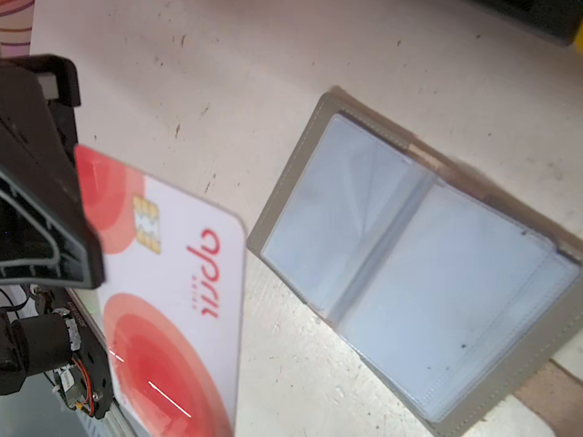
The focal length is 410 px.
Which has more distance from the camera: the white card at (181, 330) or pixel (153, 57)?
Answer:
Pixel (153, 57).
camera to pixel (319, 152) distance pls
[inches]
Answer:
I'd say 9.9 inches.
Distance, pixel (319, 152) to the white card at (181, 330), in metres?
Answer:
Roughly 0.175 metres in a straight line.
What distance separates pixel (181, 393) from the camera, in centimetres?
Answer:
Approximately 10.1 centimetres.
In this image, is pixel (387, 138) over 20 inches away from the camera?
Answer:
No.
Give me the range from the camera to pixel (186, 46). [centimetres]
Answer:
32.6 centimetres.
